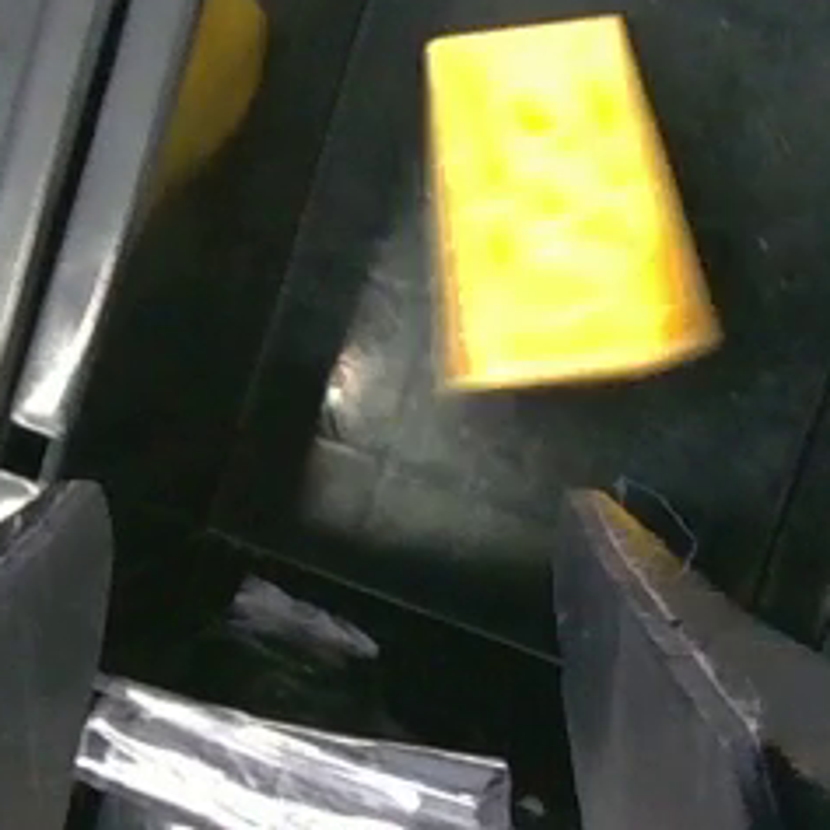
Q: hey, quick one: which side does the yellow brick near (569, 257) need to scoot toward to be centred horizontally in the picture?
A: left
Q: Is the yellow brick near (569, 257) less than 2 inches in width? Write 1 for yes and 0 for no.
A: 1
